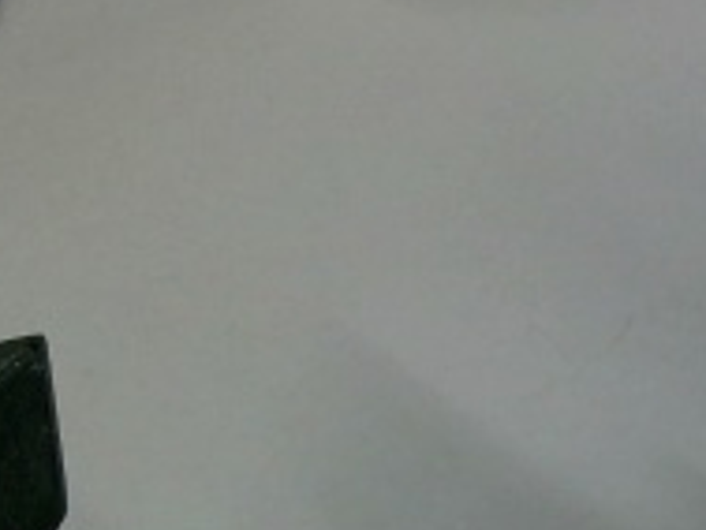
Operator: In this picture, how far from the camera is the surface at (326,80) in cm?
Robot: Approximately 20.9 centimeters.
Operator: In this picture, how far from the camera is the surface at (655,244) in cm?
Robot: Approximately 15.3 centimeters.
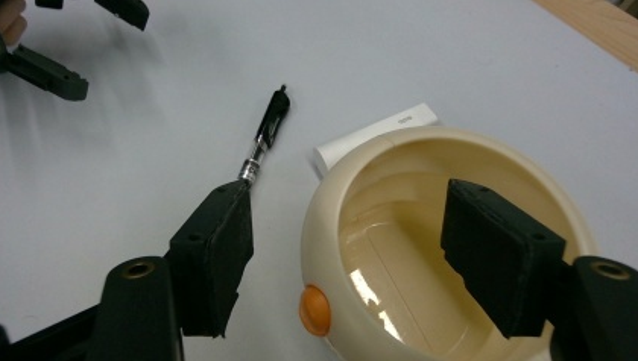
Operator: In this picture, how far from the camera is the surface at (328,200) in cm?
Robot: Approximately 11.7 centimeters.
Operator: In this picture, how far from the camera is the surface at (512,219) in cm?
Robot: Approximately 7.5 centimeters.
